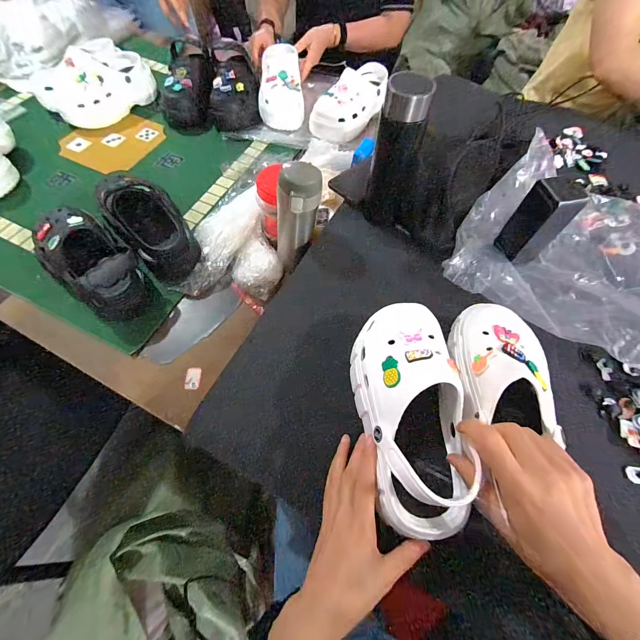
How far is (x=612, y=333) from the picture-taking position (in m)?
0.42

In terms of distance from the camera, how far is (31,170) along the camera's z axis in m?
0.73

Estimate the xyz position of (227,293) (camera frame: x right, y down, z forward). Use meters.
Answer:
(-0.176, -0.050, 0.608)

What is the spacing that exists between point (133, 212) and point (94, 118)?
0.43 meters

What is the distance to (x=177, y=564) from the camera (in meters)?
0.67

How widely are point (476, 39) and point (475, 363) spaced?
200.7 cm

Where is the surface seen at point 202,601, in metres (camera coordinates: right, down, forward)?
(-0.238, 0.571, 0.647)

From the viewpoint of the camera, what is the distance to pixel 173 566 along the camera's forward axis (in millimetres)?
665

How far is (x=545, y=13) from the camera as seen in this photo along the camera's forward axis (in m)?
1.69

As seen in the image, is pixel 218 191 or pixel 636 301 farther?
pixel 218 191

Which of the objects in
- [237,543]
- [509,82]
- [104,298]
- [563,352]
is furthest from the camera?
[509,82]

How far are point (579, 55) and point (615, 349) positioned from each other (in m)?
0.76

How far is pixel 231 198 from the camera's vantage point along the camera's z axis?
2.333 ft

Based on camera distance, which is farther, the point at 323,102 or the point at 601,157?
the point at 323,102

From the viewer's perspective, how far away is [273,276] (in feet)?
1.90

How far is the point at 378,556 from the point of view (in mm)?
299

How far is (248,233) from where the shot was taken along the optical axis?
24.92 inches

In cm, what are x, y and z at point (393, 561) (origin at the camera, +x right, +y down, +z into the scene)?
(6.9, 22.6, 29.8)

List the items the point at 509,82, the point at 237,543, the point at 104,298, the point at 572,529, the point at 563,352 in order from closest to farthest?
the point at 572,529 → the point at 563,352 → the point at 104,298 → the point at 237,543 → the point at 509,82

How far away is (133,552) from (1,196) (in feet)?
2.65

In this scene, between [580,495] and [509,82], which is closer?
[580,495]

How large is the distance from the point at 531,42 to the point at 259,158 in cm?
148.2

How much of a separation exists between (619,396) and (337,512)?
40.0 centimetres
